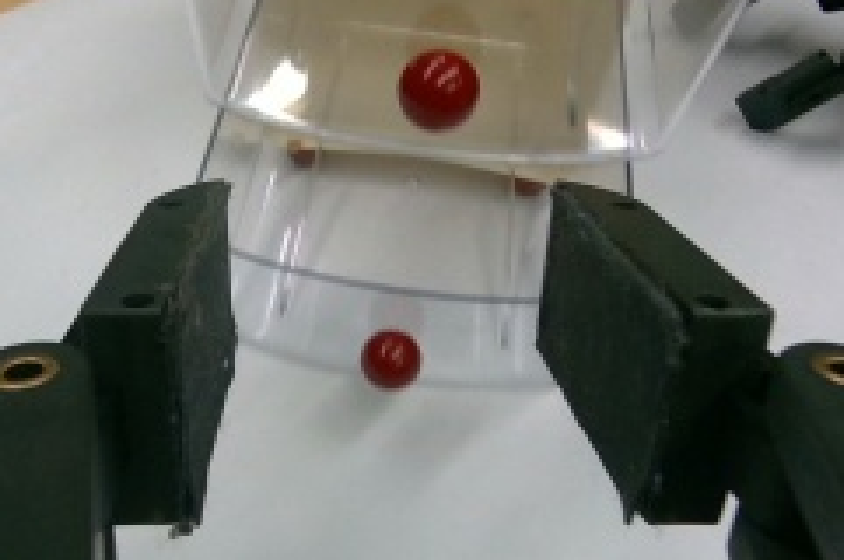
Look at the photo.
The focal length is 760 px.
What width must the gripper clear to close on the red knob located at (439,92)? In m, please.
0.016 m
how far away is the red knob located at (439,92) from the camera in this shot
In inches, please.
6.2 in
